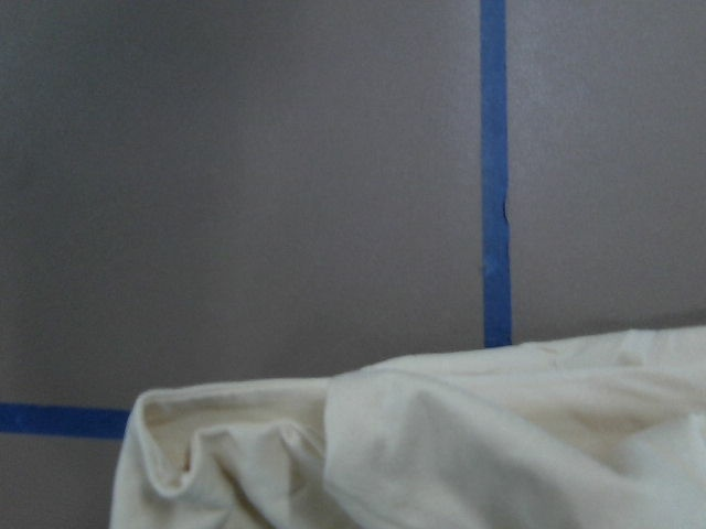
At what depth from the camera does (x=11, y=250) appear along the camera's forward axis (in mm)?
182

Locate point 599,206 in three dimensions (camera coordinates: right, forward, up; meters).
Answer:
(0.091, 0.188, 0.021)

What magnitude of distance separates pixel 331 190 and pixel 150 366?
0.089 m

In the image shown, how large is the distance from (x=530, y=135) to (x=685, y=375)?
9.8 centimetres

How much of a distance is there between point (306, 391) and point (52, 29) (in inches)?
6.66

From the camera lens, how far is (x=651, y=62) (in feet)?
0.650

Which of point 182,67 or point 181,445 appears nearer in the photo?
point 181,445

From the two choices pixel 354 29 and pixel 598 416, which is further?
pixel 354 29

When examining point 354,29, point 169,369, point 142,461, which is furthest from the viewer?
point 354,29

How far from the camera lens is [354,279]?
18.2cm

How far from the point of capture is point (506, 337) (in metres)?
0.180

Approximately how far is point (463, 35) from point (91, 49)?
0.144 metres

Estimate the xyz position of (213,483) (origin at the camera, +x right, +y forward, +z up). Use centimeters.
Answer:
(-4.2, 15.3, -6.6)

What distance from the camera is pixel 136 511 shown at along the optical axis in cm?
14.9

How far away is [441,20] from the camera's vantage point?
19.9cm

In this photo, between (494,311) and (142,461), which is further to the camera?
(494,311)

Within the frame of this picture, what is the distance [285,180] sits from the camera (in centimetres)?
18.8

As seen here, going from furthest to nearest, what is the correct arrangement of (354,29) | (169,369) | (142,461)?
(354,29) → (169,369) → (142,461)

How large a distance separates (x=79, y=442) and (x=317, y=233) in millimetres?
107

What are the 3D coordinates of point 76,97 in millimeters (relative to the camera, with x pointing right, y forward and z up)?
(-105, 192, 62)

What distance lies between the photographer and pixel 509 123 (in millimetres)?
193

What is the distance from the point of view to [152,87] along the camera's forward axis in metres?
0.193

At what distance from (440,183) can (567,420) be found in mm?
91
